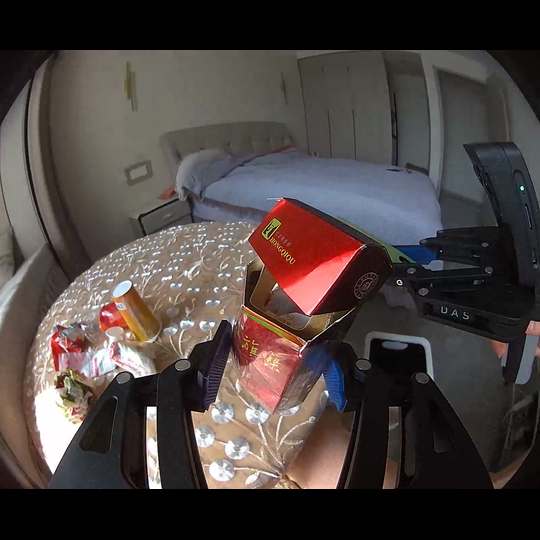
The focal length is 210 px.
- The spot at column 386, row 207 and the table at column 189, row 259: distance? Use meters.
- Just about 0.755 m.
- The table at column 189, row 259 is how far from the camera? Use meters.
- Around 0.440 m.
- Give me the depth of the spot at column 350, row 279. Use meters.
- Looks like 0.062 m.
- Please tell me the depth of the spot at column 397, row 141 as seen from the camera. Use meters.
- Depth: 2.760 m.
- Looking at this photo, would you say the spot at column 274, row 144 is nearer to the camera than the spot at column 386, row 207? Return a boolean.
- False
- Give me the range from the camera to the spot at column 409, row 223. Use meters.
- Somewhere near 0.659 m.
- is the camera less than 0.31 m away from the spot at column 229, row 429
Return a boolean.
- True
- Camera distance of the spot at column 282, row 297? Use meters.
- That's 0.079 m.
